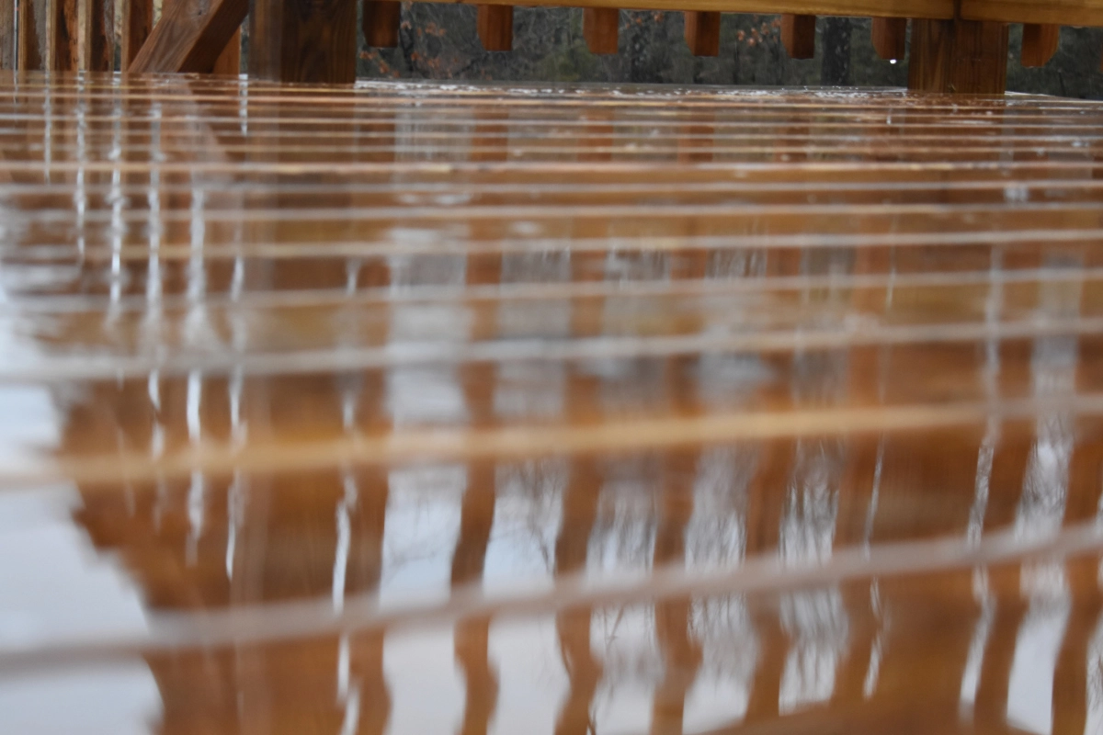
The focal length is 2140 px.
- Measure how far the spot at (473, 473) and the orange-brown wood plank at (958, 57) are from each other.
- Approximately 54.9 inches.
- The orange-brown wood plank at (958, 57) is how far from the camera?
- Estimated at 78.8 inches.
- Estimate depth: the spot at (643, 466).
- It's roughly 28.1 inches from the lens.
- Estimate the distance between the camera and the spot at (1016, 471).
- It's about 28.3 inches away.
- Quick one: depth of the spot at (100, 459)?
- Roughly 27.7 inches.
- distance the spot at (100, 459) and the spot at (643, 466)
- 7.1 inches or so.
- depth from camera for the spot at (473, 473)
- 27.8 inches, roughly.
